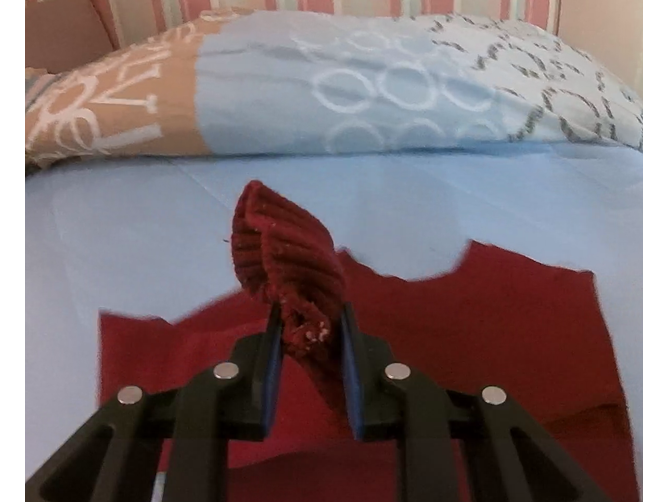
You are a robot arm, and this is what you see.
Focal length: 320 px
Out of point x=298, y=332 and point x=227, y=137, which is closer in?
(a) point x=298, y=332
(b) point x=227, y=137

a

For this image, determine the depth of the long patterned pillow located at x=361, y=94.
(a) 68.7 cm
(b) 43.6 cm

b

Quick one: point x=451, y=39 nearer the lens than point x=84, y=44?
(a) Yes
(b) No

a

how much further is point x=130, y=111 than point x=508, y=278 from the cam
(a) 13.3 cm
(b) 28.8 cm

a

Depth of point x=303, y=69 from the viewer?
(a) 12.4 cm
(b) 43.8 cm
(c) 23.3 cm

b

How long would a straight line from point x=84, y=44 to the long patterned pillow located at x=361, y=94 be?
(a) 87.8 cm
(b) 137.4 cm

b

